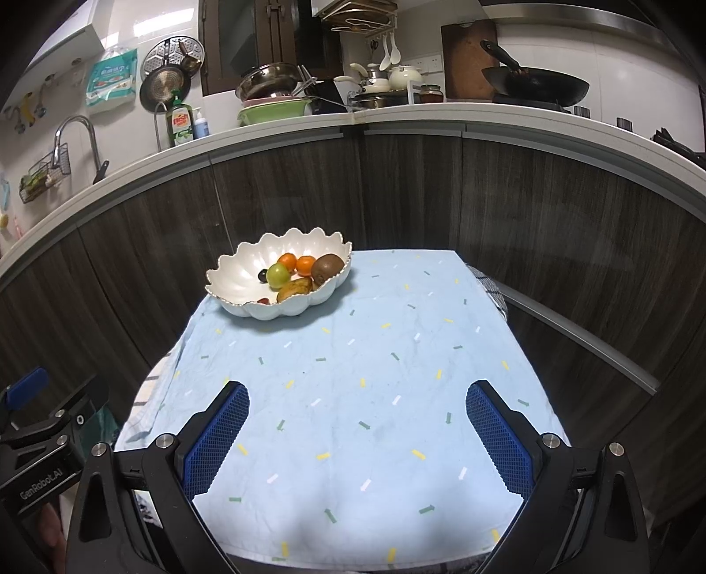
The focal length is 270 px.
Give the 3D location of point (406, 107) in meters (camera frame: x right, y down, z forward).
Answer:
(0.116, -0.462, 0.507)

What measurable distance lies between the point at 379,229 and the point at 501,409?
81.2cm

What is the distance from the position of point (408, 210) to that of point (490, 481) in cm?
65.8

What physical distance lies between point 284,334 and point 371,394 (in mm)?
178

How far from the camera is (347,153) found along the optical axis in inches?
29.12

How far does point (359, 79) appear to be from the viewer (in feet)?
3.227

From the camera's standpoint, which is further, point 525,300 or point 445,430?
point 525,300

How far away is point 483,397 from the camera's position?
0.093 metres

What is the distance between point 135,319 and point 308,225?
58.7cm

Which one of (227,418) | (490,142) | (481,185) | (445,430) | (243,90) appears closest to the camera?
(227,418)

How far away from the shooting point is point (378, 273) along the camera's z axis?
54.0cm

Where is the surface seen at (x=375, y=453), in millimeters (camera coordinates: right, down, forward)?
(20, 153, 251)

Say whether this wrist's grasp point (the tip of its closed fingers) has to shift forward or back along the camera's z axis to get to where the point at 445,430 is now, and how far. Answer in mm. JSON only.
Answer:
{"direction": "forward", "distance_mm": 132}

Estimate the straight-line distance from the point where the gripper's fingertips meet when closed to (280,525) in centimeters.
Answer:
19.5

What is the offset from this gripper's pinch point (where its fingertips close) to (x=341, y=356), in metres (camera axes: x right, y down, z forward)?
(-0.022, 0.035, 0.244)

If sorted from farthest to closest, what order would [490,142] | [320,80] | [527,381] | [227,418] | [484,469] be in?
[320,80] > [490,142] > [527,381] > [484,469] > [227,418]

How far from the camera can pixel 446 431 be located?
0.260 metres

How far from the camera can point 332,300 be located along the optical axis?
478mm

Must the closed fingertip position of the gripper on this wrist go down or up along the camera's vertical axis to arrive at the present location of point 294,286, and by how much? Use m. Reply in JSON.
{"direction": "up", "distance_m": 0.067}

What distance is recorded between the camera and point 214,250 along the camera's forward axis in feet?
2.120

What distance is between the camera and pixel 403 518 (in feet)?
0.620

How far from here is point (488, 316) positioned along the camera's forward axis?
395mm

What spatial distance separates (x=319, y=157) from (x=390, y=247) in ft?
1.153

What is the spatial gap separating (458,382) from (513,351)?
10.0 centimetres

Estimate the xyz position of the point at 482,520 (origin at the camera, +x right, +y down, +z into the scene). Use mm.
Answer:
(115, 198, 170)

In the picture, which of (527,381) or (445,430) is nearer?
(445,430)

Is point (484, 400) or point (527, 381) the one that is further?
point (527, 381)
